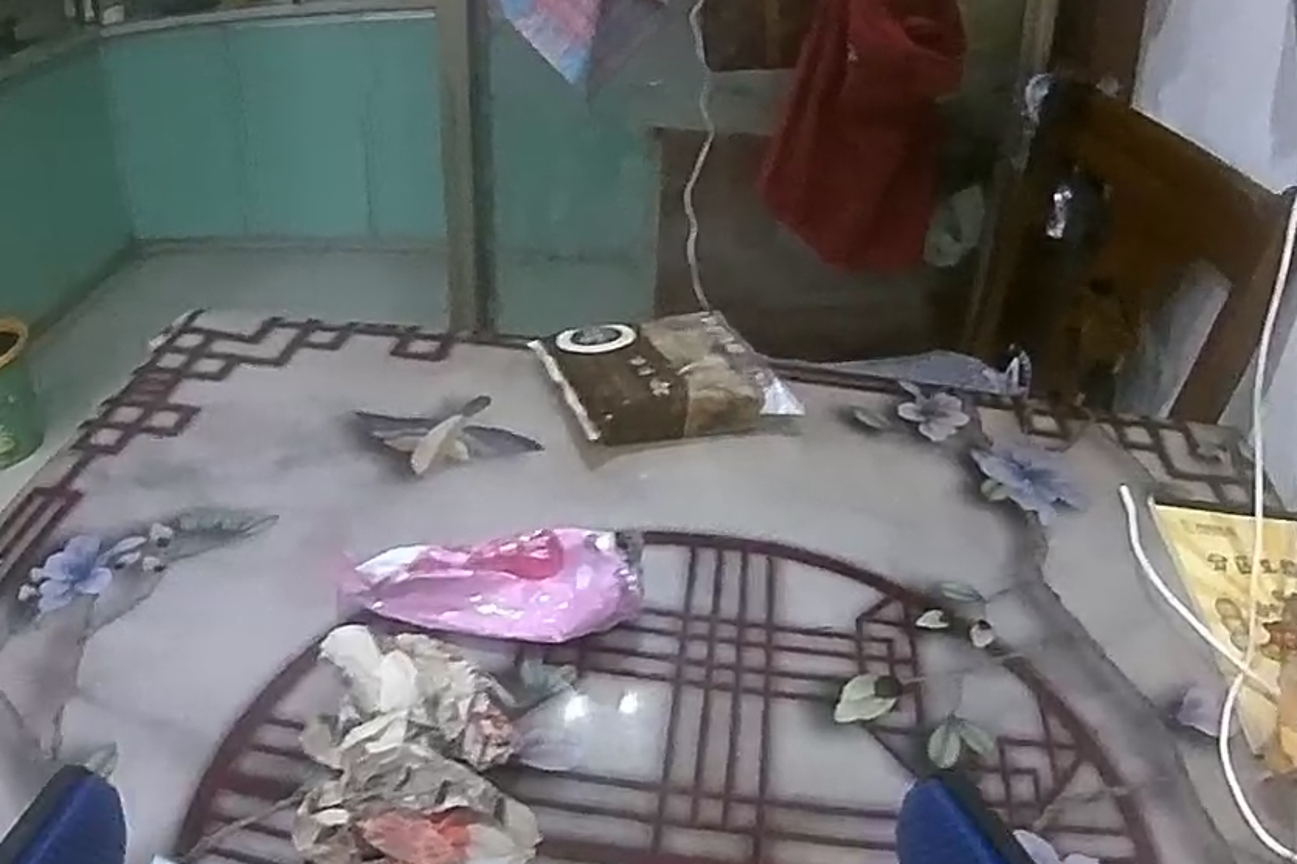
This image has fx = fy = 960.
> The pink plastic bag at pixel (x=549, y=585) width in centimetres?
Around 4.7 centimeters across.
> How much does the pink plastic bag at pixel (x=549, y=585) measure along its longest side in centimetres?
It measures roughly 13.6 centimeters.
